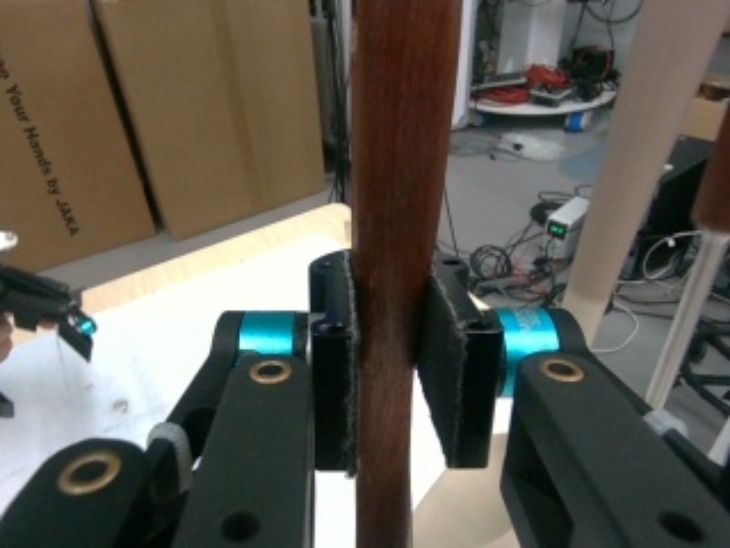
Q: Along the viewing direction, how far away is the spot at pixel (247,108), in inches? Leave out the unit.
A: 76.5
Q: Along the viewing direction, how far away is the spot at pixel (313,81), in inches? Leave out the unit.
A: 80.9
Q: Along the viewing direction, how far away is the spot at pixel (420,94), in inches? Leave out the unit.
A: 3.0
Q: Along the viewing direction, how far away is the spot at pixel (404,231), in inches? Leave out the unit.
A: 3.5
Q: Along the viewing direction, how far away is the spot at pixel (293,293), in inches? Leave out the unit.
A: 25.1
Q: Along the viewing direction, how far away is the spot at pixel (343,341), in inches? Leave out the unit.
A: 3.0
